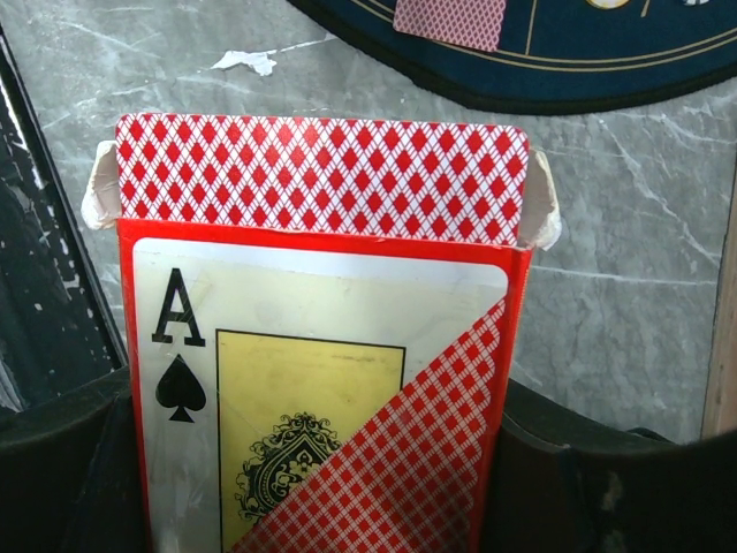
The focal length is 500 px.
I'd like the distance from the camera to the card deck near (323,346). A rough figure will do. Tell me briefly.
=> Looks like 8 cm.
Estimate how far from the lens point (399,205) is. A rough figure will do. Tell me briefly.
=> It's roughly 7 cm from the lens.
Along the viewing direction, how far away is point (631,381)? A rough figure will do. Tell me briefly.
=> That's 38 cm.
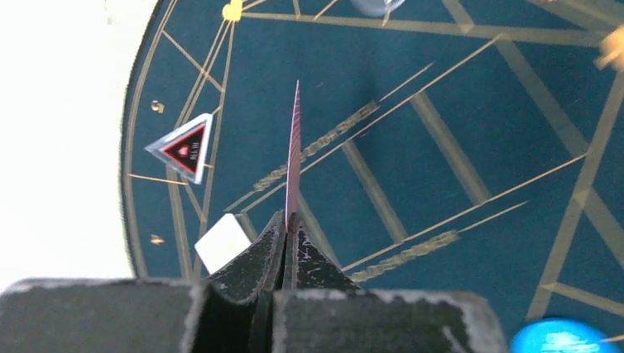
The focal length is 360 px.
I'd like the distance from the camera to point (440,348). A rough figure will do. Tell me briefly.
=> Looks like 3 cm.
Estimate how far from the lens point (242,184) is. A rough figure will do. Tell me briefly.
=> It's roughly 34 cm from the lens.
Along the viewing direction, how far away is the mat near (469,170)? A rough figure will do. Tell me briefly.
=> That's 24 cm.
